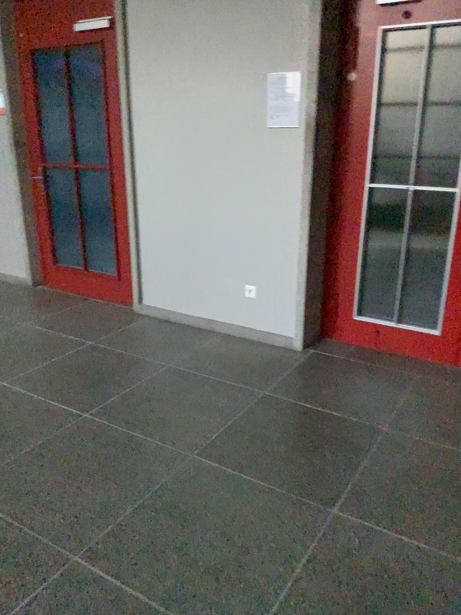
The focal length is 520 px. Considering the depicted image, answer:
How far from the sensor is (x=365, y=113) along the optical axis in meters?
3.07

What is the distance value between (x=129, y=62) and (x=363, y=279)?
7.20ft

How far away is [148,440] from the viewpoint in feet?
8.03

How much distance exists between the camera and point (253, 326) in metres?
3.64

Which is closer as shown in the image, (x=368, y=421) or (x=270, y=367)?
(x=368, y=421)

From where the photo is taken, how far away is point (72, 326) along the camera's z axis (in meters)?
3.84

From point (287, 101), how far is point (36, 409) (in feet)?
7.35

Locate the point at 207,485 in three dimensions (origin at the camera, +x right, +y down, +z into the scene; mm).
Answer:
(-96, 734, 2154)

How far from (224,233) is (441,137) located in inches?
57.7

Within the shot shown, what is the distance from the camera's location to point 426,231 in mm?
3095

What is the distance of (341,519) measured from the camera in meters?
1.97

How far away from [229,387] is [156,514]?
106cm

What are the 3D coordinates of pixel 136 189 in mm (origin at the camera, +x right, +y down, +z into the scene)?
(-702, -880, 3853)

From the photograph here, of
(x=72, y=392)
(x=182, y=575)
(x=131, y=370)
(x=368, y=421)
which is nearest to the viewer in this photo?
(x=182, y=575)

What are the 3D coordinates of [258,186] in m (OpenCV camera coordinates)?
(0.18, -0.78, 3.33)

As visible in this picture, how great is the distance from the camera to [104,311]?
413 centimetres

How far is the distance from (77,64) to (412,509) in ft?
12.2

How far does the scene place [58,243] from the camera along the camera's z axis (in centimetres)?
458

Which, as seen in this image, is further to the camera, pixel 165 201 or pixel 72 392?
pixel 165 201

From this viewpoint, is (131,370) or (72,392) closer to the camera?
(72,392)

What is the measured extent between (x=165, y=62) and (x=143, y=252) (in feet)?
4.44

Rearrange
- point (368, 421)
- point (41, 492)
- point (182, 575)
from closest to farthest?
1. point (182, 575)
2. point (41, 492)
3. point (368, 421)

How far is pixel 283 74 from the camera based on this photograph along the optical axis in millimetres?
3029
